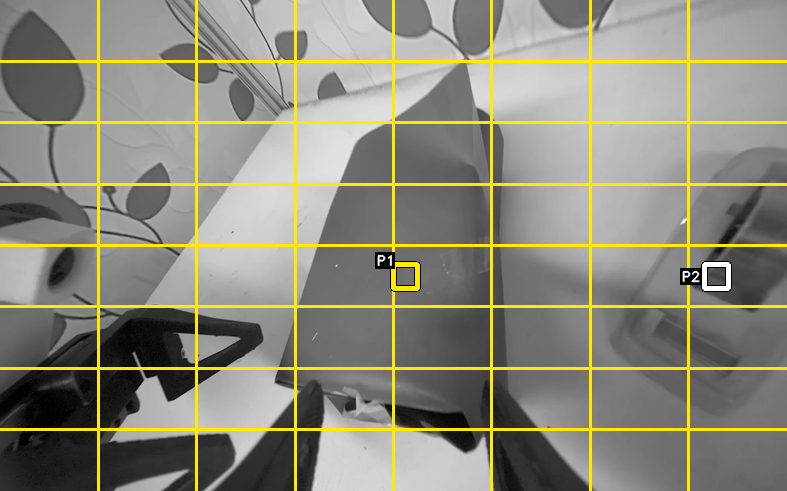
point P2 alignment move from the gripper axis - right by 150 mm; up by 14 mm
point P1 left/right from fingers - right by 3 mm
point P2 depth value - 130 mm
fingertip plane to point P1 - 75 mm
